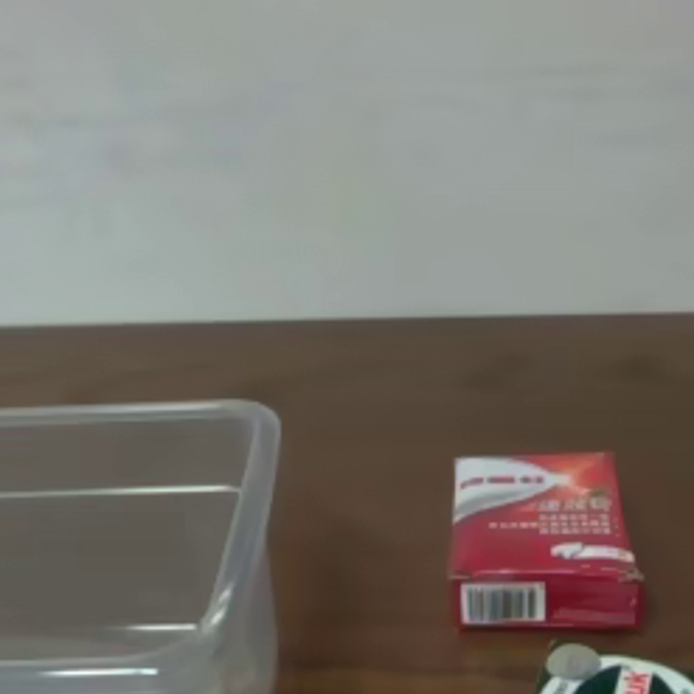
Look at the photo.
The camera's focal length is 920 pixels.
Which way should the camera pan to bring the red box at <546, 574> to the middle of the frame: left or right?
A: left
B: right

B

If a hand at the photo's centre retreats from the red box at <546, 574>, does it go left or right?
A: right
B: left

B

